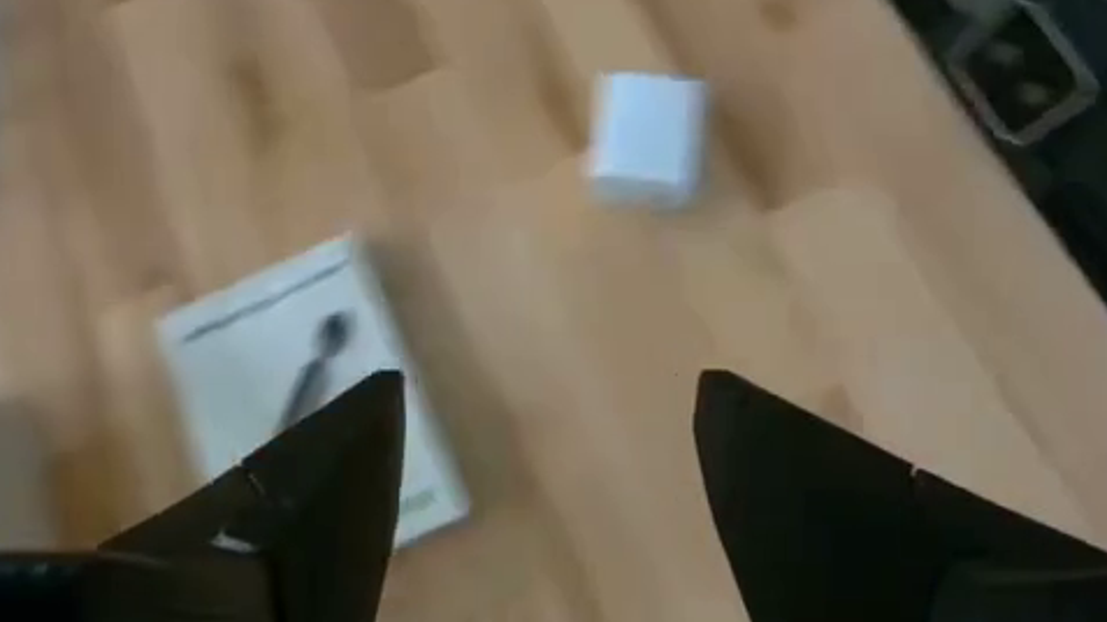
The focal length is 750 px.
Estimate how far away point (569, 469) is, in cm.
27.9
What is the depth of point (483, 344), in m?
0.294
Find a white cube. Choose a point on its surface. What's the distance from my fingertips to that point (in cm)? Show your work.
Where the fingertips would meet: pixel (566, 411), depth: about 11.0 cm
White cube: pixel (646, 138), depth: about 27.3 cm
Ahead = object depth - fingertip depth = 27.3 - 11.0 = 16.3 cm
Right of the fingertips: about 4.4 cm
Down from the fingertips: about -7.1 cm
Straight-line distance = sqrt(ahead^2 + right^2 + down^2) = sqrt(16.3^2 + 4.4^2 + (-7.1)^2) = 18.3 cm
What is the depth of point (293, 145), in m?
0.333
